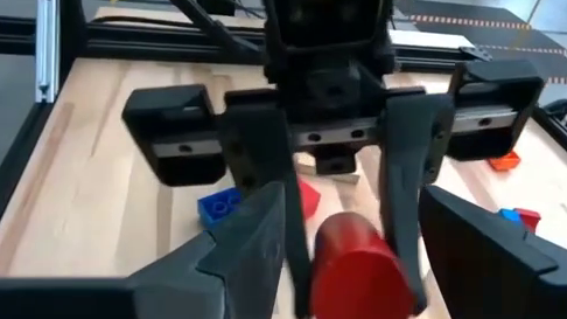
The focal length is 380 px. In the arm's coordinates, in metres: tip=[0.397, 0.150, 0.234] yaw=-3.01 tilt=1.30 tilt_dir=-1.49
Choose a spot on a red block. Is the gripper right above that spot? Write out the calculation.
Red block: at (358, 264)
Spot straight below the gripper: (349, 233)
Error right in the picture ≈ 0.003 m
Error up in the picture ≈ -0.011 m
Picture right, in the arm's axes = (cos(yaw), sin(yaw)) = (cos(-3.01), sin(-3.01)) = (-0.991, -0.131)
Picture up, in the arm's axes = (-sin(yaw), cos(yaw)) = (0.131, -0.991)
Move = error right · picture right + error up · picture up = 0.003 · (-0.991, -0.131) + (-0.011) · (0.131, -0.991) = (-0.004, 0.011) m
New position = tip + move = (0.397, 0.150) + (-0.004, 0.011) = (0.393, 0.161) m
Length of the move = √((-0.004)² + 0.011²) = 0.012 m
Lined up (within 0.02 m)? 0.012 < 0.02, so yes
